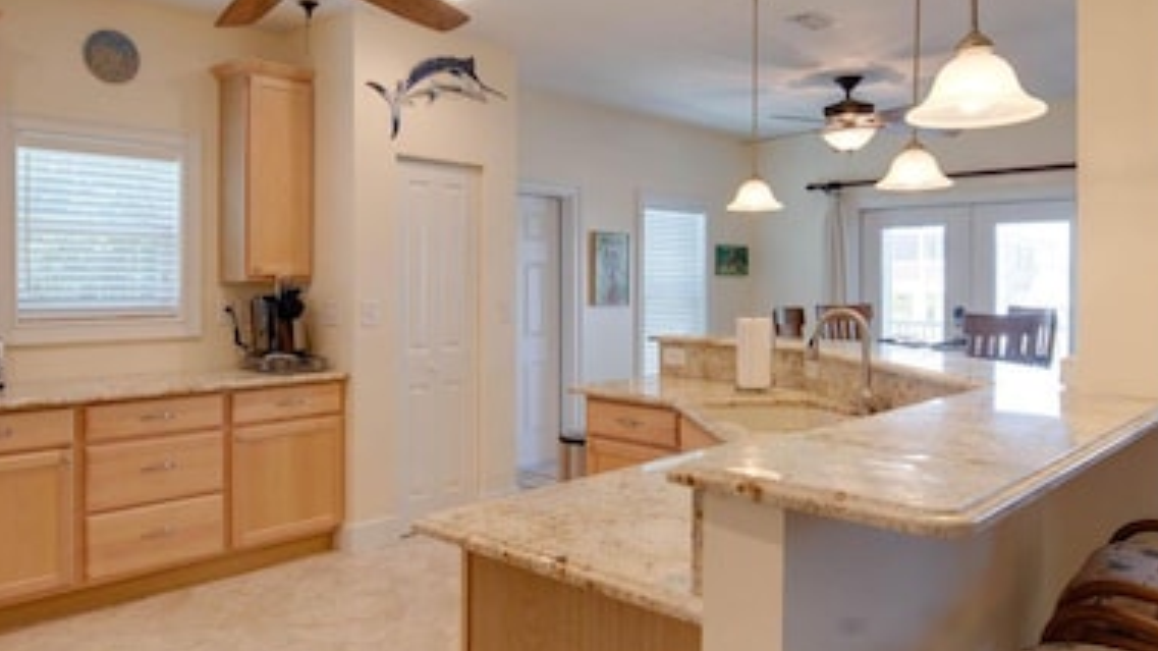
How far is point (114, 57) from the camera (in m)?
4.047
